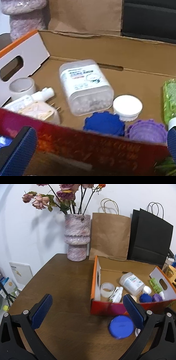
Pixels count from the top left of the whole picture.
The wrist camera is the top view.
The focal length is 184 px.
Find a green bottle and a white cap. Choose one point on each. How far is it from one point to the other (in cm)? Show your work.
Green bottle: at (175, 102), depth ≈ 23.6 cm
White cap: at (127, 106), depth ≈ 24.8 cm
Gap in the image plane ≈ 6.7 cm
Depth gap = 24.8 − 23.6 = 1.2 cm
Total distance = √(gap in the image plane² + depth gap²) = √(6.7² + 1.2²) = 6.8 cm
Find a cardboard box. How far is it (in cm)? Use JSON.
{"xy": [93, 142], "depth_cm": 15.4}
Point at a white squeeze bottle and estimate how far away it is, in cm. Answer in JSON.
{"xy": [36, 97], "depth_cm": 25.0}
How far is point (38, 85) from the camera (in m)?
0.312
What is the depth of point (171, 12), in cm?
32.4
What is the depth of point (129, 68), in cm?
35.9
